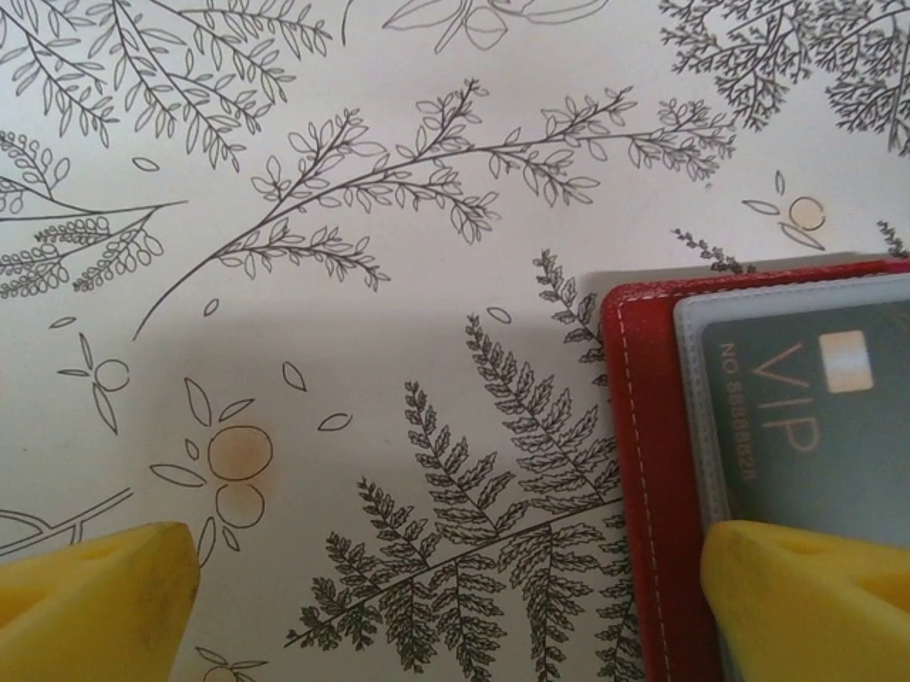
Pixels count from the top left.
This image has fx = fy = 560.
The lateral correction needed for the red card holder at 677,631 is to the right.
